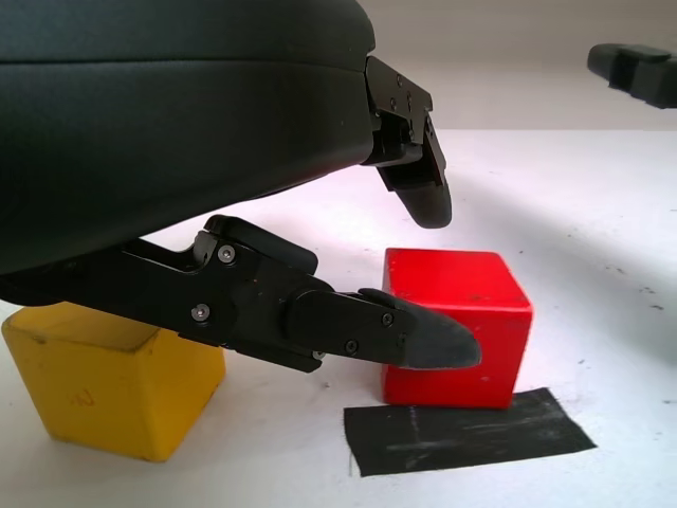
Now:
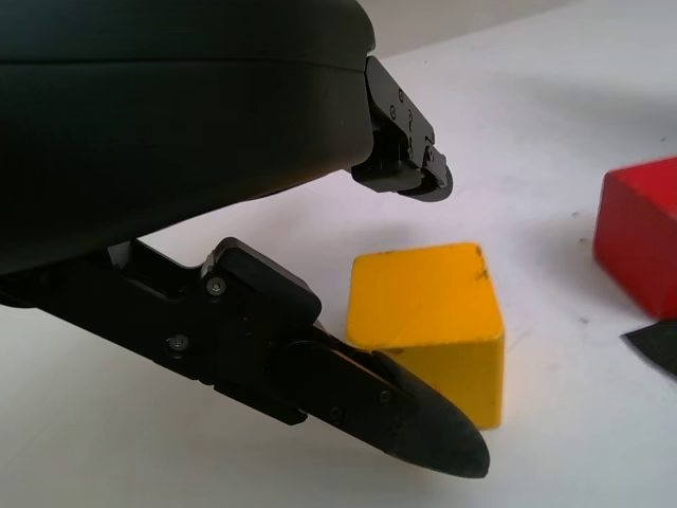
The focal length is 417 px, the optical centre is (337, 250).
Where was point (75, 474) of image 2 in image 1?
out of view
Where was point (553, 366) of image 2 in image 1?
[261, 420]
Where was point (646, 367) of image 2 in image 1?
[346, 443]
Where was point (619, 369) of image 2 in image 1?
[319, 439]
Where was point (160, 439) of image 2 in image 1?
out of view
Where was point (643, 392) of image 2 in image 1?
[325, 465]
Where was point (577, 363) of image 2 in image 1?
[285, 422]
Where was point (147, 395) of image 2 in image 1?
out of view
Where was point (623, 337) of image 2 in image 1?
[347, 410]
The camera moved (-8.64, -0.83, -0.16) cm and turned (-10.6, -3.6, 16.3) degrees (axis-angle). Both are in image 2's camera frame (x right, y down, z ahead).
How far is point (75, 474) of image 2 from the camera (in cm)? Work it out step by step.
Match in image 1: out of view, so can't triangulate
Depth by eye ≈ 17.4 cm
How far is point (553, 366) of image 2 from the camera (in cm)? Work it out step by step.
Match in image 1: (261, 420)
Lens distortion: small
Corrected for the turn = (261, 420) rotated by (10.6, 3.6, -16.3) degrees = (328, 345)
Disparity in x = 328 - 553 = -225 px
Pixels from centre = 328 - 337 = -9 px
Depth = (focal length · move right - pixels from centre · move ahead) / disparity = (417 · (-8.64) - (-9) · (-0.16)) / (-225) = (-3602.88 - 1.44) / (-225) = -3604.32 / (-225) = 16.0 cm
